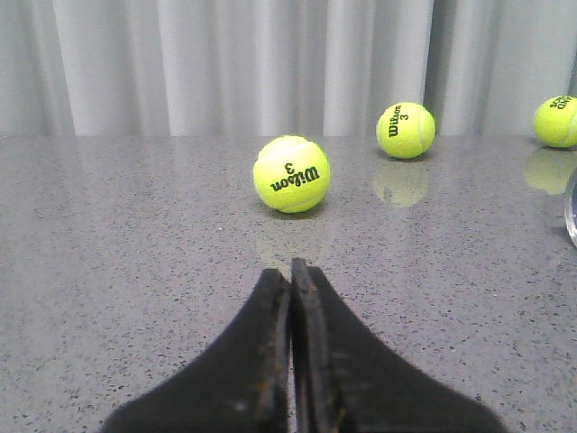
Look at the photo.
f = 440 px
I'd like to know the width of the tennis ball at (291, 170). Answer in centimetres. Number only.
6.6
